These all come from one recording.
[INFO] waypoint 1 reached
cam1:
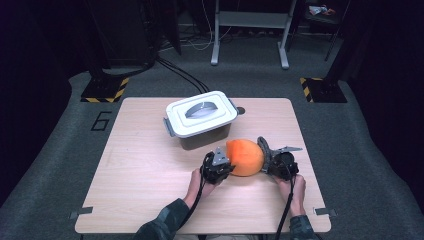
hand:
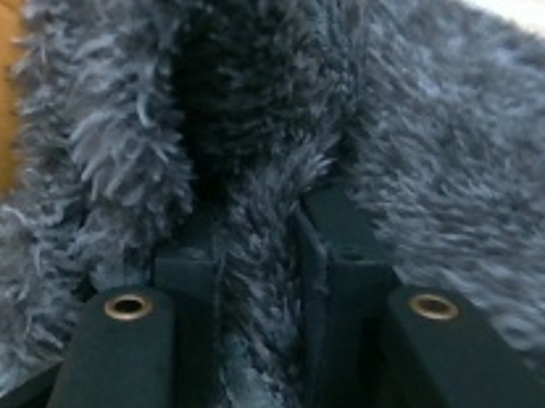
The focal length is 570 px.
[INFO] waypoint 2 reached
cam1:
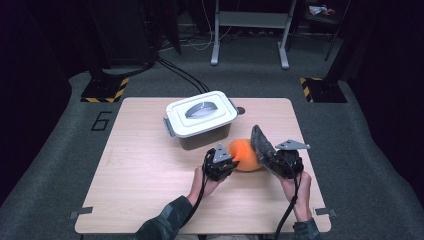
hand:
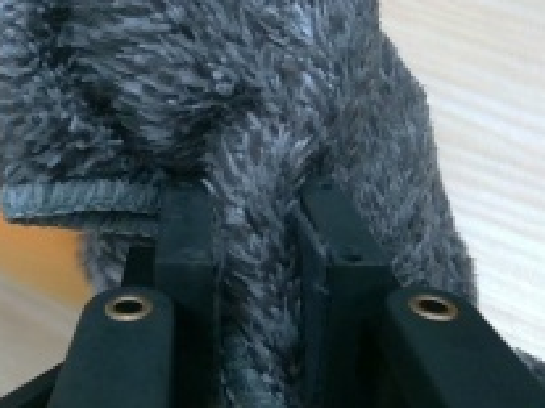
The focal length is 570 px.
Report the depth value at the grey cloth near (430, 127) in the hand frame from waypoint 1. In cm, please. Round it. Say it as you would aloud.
Eleven centimetres.
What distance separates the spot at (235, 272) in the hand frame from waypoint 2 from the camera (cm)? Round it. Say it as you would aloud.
Nine centimetres.
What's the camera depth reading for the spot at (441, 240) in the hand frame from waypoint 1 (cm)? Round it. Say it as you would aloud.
Eleven centimetres.
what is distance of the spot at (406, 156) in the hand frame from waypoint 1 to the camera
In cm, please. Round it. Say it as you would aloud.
Eleven centimetres.
